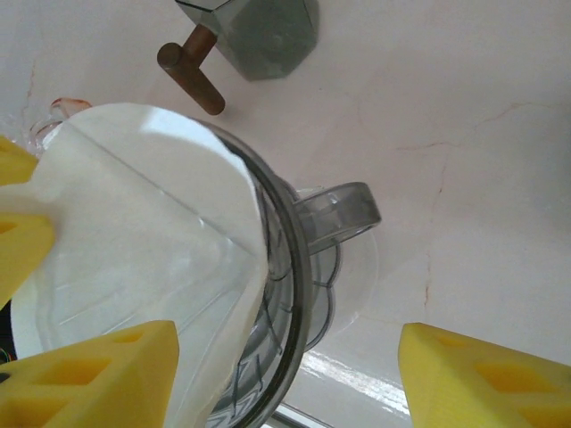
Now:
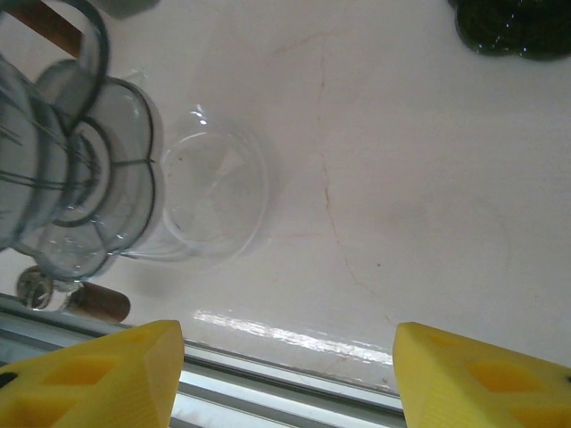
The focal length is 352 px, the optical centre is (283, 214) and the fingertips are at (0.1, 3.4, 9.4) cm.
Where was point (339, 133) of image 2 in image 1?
[449, 239]
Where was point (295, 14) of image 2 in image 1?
[425, 119]
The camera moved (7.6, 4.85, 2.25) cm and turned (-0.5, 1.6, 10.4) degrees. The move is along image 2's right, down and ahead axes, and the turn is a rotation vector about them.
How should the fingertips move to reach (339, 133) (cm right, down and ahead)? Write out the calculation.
Same point in image 1: (449, 239)
Lens distortion: small
Corrected for the turn = (449, 239) rotated by (0.5, -1.6, -10.4) degrees = (439, 207)
Parallax in x = 439 - 339 = 100 px
Pixels from centre = 439 - 283 = 156 px
Depth = (focal length * move right - pixels from centre * move ahead) / parallax = (352 * 7.6 - 156 * 2.25) / 100 = (2675.2 - 351) / 100 = 2324.2 / 100 = 23.2 cm
Right of the camera = (x - centre x) * depth / focal length = (339 - 283) * 23.2 / 352 = 3.7 cm
Down from the camera = (y - centre y) * depth / focal length = (133 - 214) * 23.2 / 352 = -5.3 cm
From the fingertips = (right, down, depth) - fingertips = (3.7, -5.3, 23.2) - (0.1, 3.4, 9.4) = (3.6, -8.7, 13.8) cm
Between the fingers? no
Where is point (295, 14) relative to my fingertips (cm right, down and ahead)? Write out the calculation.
Same point in image 1: (425, 119)
Lens distortion: small
Corrected for the turn = (425, 119) rotated by (0.5, -1.6, -10.4) degrees = (395, 94)
Parallax in x = 395 - 295 = 100 px
Pixels from centre = 395 - 283 = 112 px
Depth = (focal length * move right - pixels from centre * move ahead) / parallax = (352 * 7.6 - 112 * 2.25) / 100 = (2675.2 - 252) / 100 = 2423.2 / 100 = 24.2 cm
Right of the camera = (x - centre x) * depth / focal length = (295 - 283) * 24.2 / 352 = 0.8 cm
Down from the camera = (y - centre y) * depth / focal length = (14 - 214) * 24.2 / 352 = -13.8 cm
From the fingertips = (right, down, depth) - fingertips = (0.8, -13.8, 24.2) - (0.1, 3.4, 9.4) = (0.7, -17.2, 14.8) cm
Between the fingers? no
